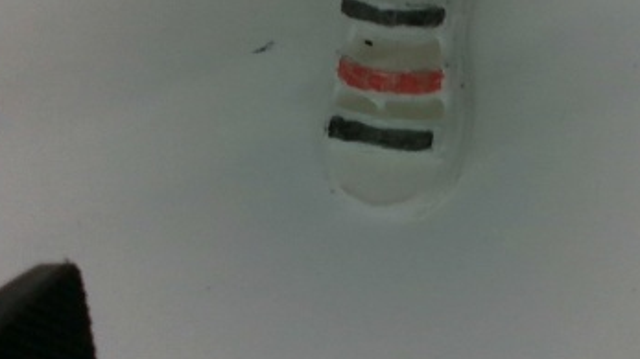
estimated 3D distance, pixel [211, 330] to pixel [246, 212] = 4.8 centimetres
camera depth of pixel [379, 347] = 31.7 centimetres
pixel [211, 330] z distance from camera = 33.3 centimetres
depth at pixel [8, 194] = 36.6 centimetres
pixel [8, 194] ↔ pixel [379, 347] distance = 17.2 centimetres
